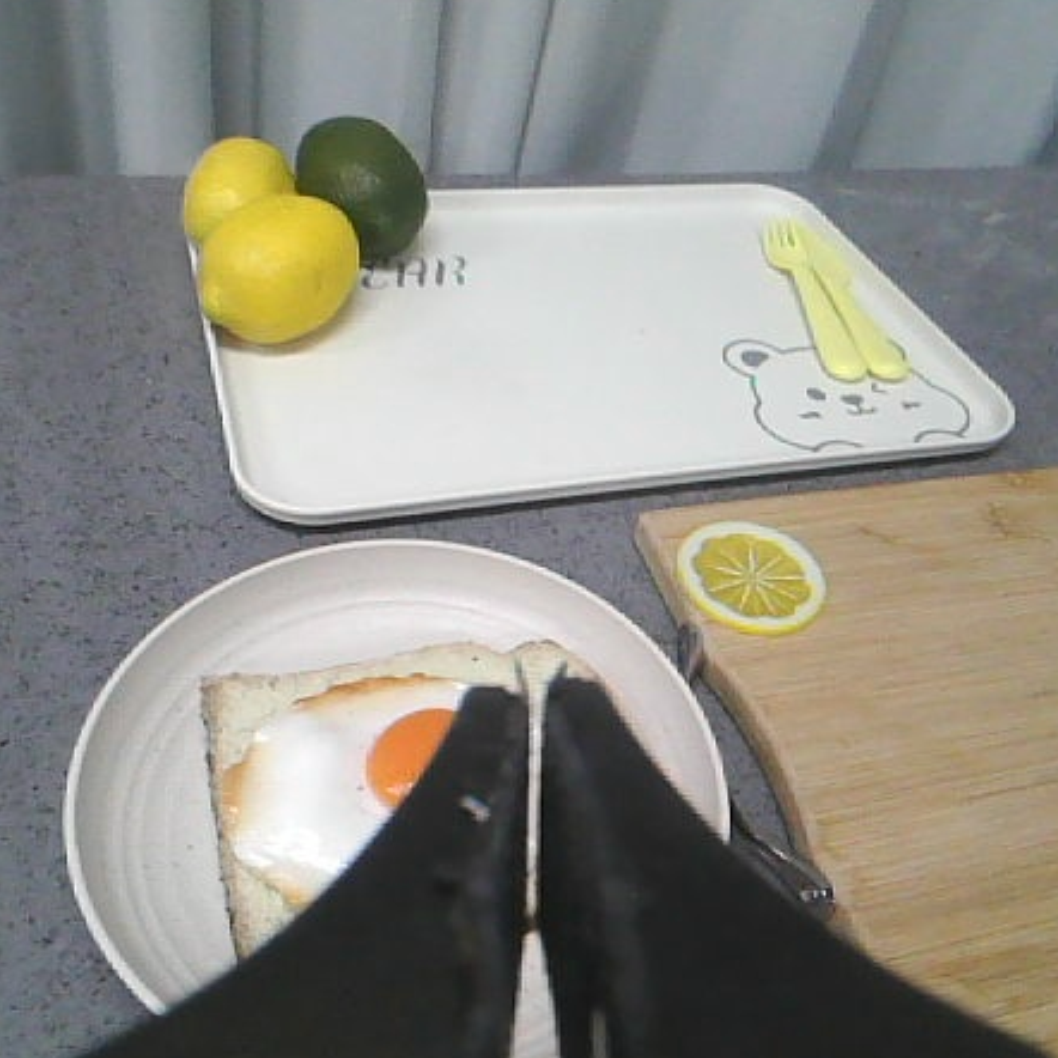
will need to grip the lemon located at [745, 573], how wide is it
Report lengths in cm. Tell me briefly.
Probably around 6.0 cm.
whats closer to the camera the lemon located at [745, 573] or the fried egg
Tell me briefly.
It's the fried egg.
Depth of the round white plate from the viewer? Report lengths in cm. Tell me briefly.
Looks like 42.7 cm.
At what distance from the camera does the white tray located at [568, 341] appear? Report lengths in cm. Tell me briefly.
The camera is 60.3 cm from the white tray located at [568, 341].
